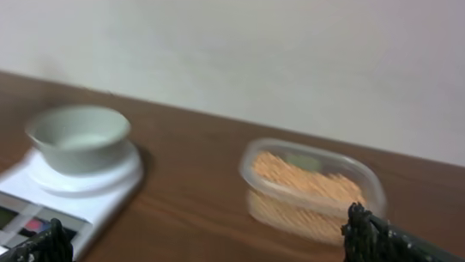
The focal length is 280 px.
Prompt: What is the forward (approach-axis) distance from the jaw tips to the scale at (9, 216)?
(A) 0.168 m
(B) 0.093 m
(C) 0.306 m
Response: (A) 0.168 m

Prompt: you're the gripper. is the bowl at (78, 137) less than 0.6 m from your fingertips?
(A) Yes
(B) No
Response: (A) Yes

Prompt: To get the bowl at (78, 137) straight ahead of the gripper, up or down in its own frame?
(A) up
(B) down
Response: (B) down

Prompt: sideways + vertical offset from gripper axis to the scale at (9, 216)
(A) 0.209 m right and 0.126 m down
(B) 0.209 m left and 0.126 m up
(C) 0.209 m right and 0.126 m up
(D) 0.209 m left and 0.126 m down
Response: (D) 0.209 m left and 0.126 m down

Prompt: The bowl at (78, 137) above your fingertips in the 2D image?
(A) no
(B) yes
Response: (B) yes

